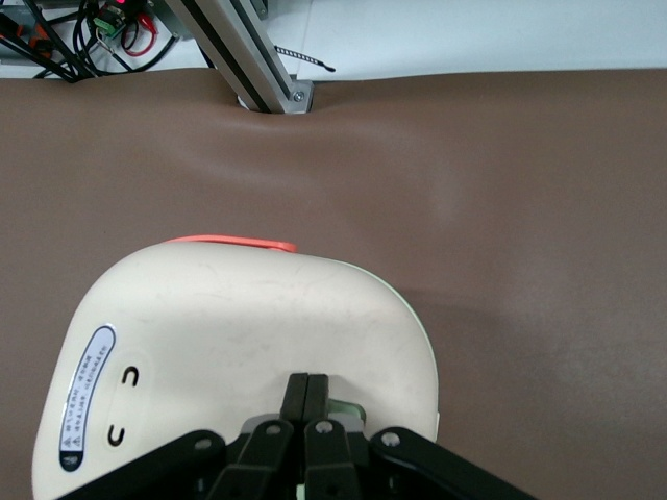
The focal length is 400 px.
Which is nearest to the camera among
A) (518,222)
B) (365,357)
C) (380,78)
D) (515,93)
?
(365,357)

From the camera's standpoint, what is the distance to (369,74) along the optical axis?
0.406 metres

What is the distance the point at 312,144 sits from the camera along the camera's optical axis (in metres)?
0.396

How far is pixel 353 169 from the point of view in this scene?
382mm

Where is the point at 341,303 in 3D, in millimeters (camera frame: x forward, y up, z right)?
(172, -23, 1)

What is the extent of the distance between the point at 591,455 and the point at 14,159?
2.173ft

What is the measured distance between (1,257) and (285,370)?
0.463m

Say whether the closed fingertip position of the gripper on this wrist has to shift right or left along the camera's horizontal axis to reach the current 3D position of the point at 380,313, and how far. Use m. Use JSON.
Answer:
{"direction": "right", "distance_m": 0.028}

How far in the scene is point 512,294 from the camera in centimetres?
32.7

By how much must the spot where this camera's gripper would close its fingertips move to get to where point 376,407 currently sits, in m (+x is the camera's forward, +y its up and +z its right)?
(0.005, -0.009, 0.025)

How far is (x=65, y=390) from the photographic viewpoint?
0.607 ft

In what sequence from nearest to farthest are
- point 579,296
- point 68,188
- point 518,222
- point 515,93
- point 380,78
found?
point 579,296 → point 518,222 → point 515,93 → point 380,78 → point 68,188

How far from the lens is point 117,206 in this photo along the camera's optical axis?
1.419ft

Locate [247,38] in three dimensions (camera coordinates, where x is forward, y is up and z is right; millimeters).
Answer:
(318, 170, -72)

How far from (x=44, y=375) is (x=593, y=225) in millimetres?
537

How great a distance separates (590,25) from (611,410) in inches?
13.19

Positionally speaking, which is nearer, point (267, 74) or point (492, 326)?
point (492, 326)

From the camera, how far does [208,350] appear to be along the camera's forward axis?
0.175m

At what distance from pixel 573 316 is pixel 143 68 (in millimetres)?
523

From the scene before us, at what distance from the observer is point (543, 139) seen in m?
0.349

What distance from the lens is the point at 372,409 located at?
0.160 m

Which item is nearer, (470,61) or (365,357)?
(365,357)

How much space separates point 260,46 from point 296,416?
0.325 metres

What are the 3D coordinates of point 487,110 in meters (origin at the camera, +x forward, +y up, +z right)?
(0.366, 0.128, 0.137)

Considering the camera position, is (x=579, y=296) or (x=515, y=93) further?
(x=515, y=93)

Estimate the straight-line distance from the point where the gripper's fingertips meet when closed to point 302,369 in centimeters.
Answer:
1.3

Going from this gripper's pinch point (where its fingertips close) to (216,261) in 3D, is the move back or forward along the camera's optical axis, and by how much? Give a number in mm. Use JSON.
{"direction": "forward", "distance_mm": 32}
